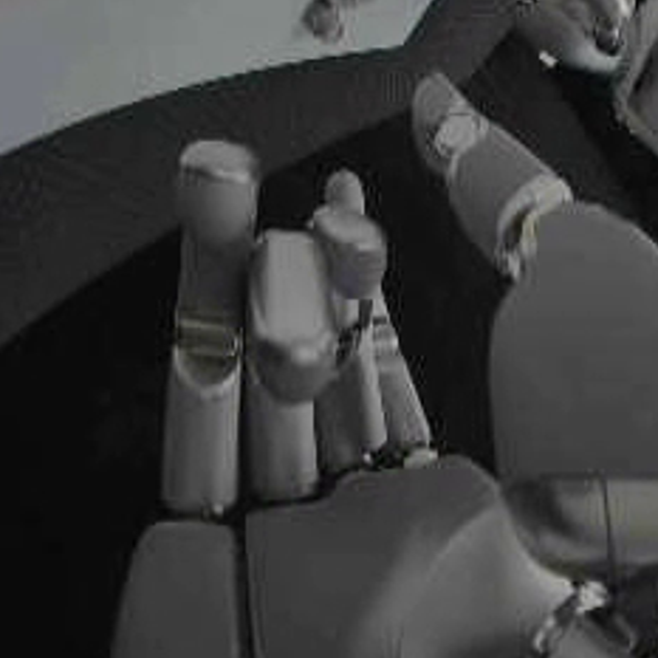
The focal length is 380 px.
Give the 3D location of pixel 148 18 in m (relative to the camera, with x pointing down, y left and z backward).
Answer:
(-0.098, 0.084, -0.134)

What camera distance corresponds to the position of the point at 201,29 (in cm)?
16.0

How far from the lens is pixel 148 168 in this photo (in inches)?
8.72

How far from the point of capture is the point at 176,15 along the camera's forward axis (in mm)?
143

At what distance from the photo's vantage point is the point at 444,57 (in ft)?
1.560

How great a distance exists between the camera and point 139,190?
232 millimetres

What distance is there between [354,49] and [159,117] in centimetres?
17.0

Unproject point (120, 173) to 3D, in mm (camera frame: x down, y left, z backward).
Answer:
(-65, 127, -204)

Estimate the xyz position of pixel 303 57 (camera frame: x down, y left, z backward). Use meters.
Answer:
(-0.148, 0.024, -0.238)

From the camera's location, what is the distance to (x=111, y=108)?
157mm

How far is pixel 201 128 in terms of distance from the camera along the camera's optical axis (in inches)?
9.17

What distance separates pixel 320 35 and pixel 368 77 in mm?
177

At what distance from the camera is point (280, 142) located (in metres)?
0.339

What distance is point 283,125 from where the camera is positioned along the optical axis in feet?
1.038
